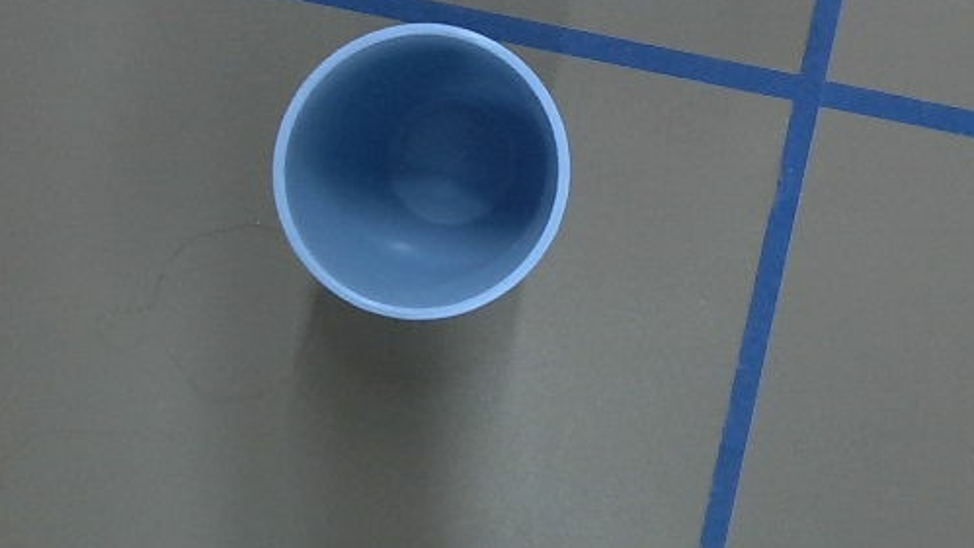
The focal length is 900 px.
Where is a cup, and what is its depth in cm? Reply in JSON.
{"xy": [422, 143], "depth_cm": 34.3}
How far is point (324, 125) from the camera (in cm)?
26.4
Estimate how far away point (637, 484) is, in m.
0.35
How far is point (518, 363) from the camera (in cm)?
35.1
